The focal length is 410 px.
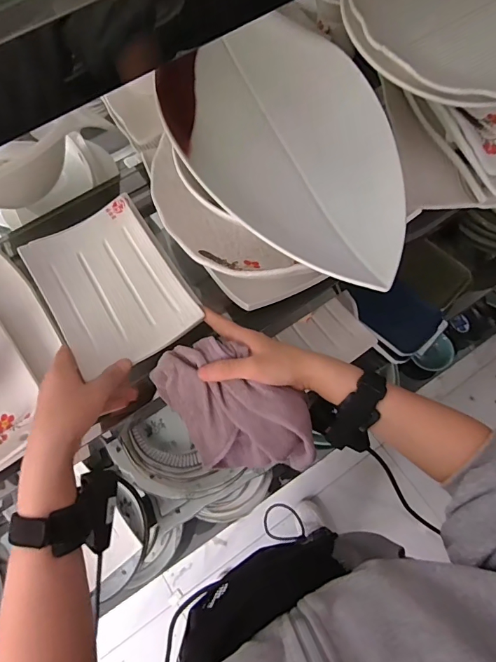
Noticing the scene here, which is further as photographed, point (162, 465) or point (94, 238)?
point (162, 465)

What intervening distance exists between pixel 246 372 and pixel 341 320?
33.1cm

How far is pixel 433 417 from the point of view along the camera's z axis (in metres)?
0.384

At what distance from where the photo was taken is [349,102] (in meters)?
0.465

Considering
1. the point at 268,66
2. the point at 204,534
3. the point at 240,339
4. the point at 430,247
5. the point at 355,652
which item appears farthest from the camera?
the point at 204,534

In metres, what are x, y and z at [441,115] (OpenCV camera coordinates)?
(0.253, -0.281, 0.536)

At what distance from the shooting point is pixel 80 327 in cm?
48.2

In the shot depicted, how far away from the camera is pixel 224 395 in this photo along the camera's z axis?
15.95 inches

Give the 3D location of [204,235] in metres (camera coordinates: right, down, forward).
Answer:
(-0.055, -0.121, 0.524)

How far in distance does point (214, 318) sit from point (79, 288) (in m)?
0.188

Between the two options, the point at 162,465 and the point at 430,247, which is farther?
the point at 430,247

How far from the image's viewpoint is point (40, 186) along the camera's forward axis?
0.603m

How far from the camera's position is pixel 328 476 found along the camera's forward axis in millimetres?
1340

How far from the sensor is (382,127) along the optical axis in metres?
0.441

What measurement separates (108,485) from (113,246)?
29.0 centimetres

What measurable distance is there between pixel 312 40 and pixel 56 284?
17.42 inches

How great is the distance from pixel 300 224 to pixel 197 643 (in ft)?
1.387

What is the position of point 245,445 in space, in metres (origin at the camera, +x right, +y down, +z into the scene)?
(-0.003, 0.122, 0.440)

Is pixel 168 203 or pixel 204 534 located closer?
pixel 168 203

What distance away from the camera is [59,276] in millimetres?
512

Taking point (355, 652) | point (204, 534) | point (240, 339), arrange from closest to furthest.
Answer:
point (355, 652) < point (240, 339) < point (204, 534)

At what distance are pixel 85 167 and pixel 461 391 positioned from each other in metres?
1.350

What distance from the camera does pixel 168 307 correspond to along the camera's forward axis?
47.8cm
